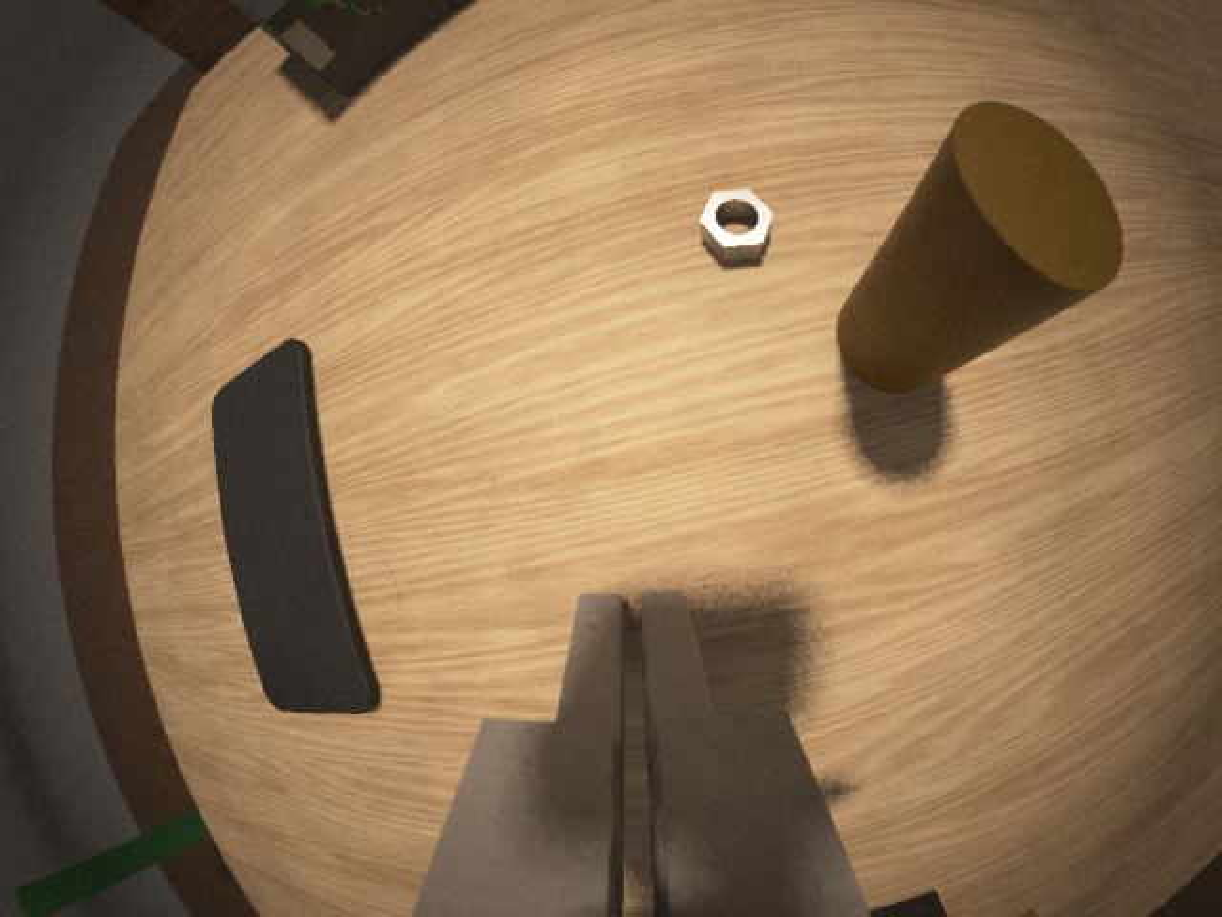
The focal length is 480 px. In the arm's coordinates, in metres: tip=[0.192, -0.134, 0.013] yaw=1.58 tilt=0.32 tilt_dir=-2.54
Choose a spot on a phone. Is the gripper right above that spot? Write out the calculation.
Phone: pixel (287, 539)
Going straight down, the gripper lands at: (637, 619)
Gap right in the picture ~ -0.134 m
Gap up in the picture ~ 0.020 m
Picture right, in the arm's axes = (cos(yaw), sin(yaw)) = (cos(1.58), sin(1.58)) = (-0.009, 1.000)
Picture up, in the arm's axes = (-sin(yaw), cos(yaw)) = (-1.000, -0.009)
Move = gap right * picture right + gap up * picture up = -0.134 * (-0.009, 1.000) + 0.020 * (-1.000, -0.009) = (-0.019, -0.134) m
New position = tip + move = (0.192, -0.134) + (-0.019, -0.134) = (0.173, -0.268) m
Length of the move = sqrt((-0.019)**2 + (-0.134)**2) = 0.135 m
Lined up (within 0.02 m)? 0.135 >= 0.02, so no
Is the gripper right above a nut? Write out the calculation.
Nut: pixel (739, 209)
Going straight down, the gripper lands at: (637, 619)
Gap right in the picture ~ 0.038 m
Gap up in the picture ~ 0.121 m
Picture right, in the arm's axes = (cos(yaw), sin(yaw)) = (cos(1.58), sin(1.58)) = (-0.009, 1.000)
Picture up, in the arm's axes = (-sin(yaw), cos(yaw)) = (-1.000, -0.009)
Move = gap right * picture right + gap up * picture up = 0.038 * (-0.009, 1.000) + 0.121 * (-1.000, -0.009) = (-0.121, 0.037) m
New position = tip + move = (0.192, -0.134) + (-0.121, 0.037) = (0.071, -0.097) m
Length of the move = sqrt((-0.121)**2 + 0.037**2) = 0.127 m
Lined up (within 0.02 m)? 0.127 >= 0.02, so no
